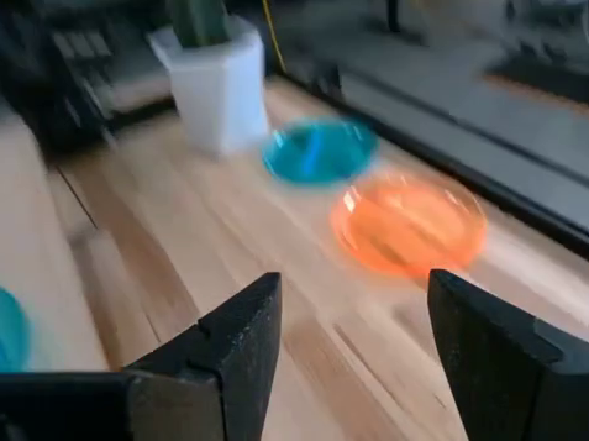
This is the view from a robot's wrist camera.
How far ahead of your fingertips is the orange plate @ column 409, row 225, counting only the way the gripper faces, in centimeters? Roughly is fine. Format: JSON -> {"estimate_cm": 31}
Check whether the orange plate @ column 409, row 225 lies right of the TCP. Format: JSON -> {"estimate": true}
